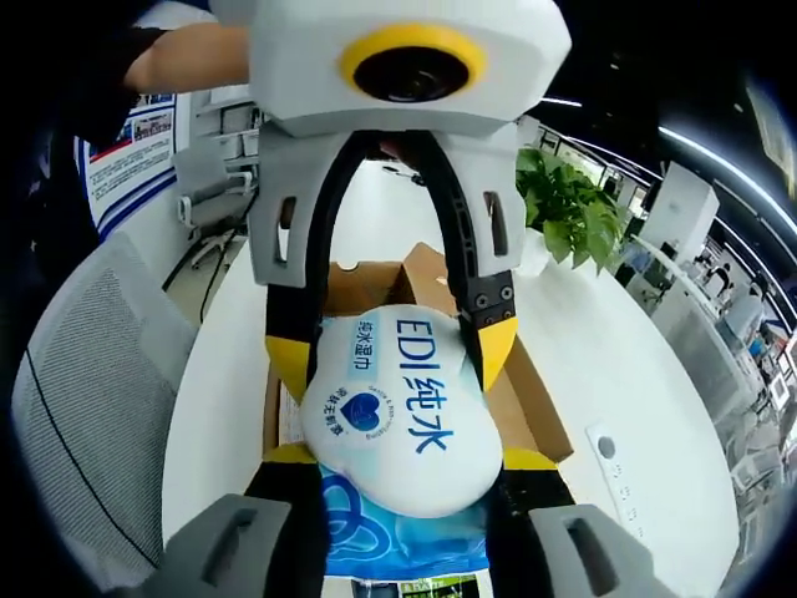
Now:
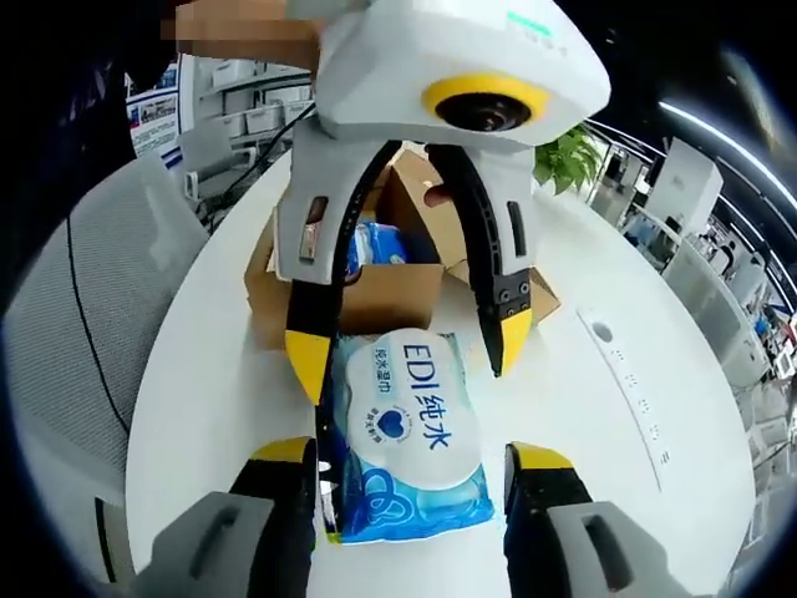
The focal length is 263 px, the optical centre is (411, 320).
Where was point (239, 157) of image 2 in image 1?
[235, 181]
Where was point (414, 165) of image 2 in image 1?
[428, 262]
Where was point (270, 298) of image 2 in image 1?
hidden
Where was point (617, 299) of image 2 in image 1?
[624, 397]
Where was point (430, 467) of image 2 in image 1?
moved
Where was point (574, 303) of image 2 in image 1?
[584, 423]
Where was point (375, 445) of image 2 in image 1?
moved
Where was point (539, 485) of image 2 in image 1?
on the gripper
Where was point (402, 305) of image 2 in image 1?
hidden
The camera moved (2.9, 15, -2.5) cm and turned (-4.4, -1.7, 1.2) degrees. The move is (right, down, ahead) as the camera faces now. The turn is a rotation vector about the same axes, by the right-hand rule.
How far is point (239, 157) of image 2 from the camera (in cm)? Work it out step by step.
In image 1: (235, 181)
Lens distortion: too large to triangulate
Depth ≈ 154.3 cm
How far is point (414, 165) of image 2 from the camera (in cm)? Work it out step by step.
In image 1: (428, 262)
Lens distortion: too large to triangulate
Depth ≈ 38.9 cm
